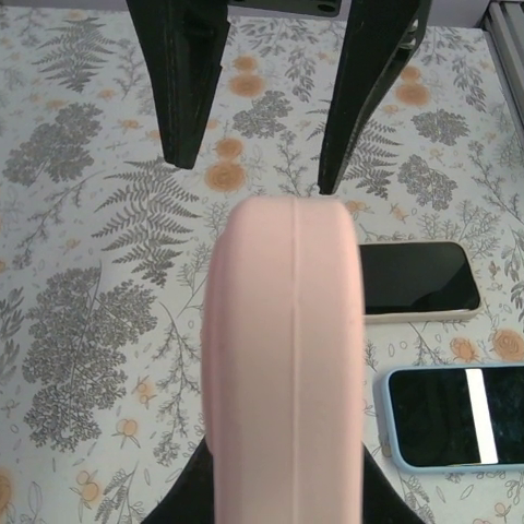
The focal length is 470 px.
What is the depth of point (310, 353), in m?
0.061
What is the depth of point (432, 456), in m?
0.328
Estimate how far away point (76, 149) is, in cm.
49.6
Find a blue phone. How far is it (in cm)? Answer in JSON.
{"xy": [476, 417], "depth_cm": 34.3}
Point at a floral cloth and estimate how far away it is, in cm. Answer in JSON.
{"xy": [10, 231], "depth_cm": 43.7}
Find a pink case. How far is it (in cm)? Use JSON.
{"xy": [284, 288], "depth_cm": 6.3}
